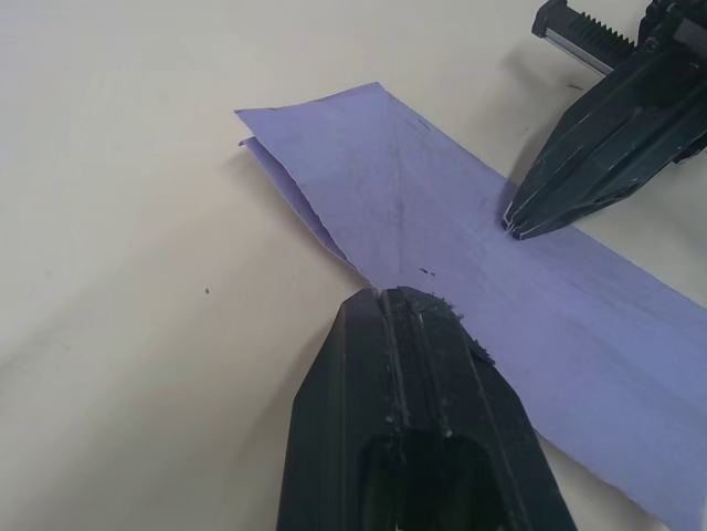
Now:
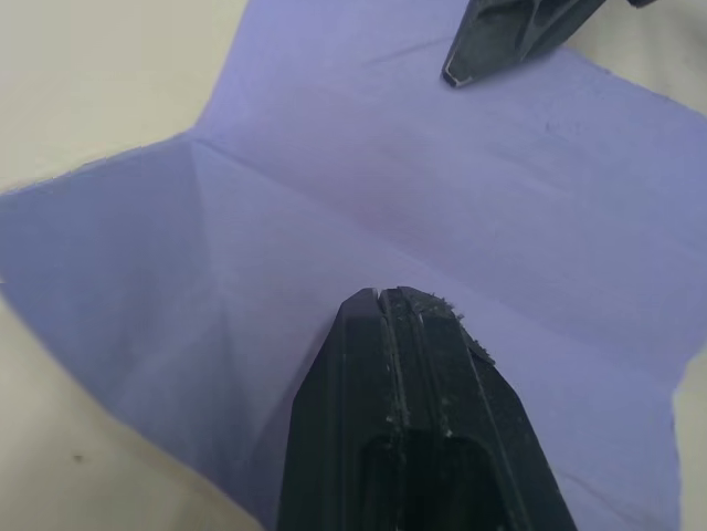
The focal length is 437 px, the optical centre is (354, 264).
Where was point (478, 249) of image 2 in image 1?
[647, 285]
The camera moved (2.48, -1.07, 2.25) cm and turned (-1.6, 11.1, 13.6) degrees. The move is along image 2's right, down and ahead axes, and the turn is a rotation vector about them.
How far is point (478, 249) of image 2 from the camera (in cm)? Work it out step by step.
In image 1: (647, 285)
Lens distortion: small
With the camera's turn undone = (647, 285) rotated by (1.6, -11.1, -13.6) degrees = (534, 218)
Parallax in x = 534 - 478 = 56 px
Pixels from centre = 534 - 354 = 180 px
Depth = (focal length * move right - pixels from centre * move ahead) / parallax = (437 * 2.48 - 180 * 2.25) / 56 = (1083.76 - 405) / 56 = 678.76 / 56 = 12.1 cm
